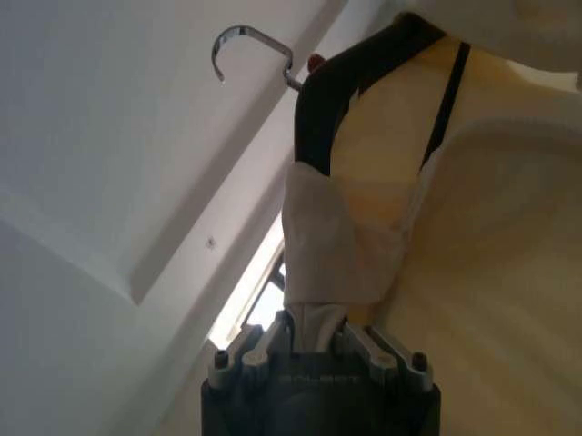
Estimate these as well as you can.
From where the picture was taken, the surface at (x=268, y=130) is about 3.09 meters away.
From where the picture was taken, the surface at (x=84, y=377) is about 2.11 meters away.
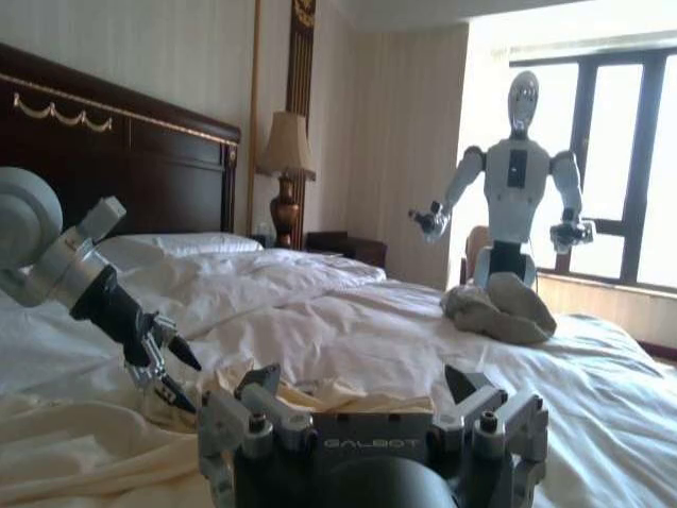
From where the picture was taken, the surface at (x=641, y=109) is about 3.65 meters away.
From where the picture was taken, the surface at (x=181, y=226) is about 1.93 meters away.
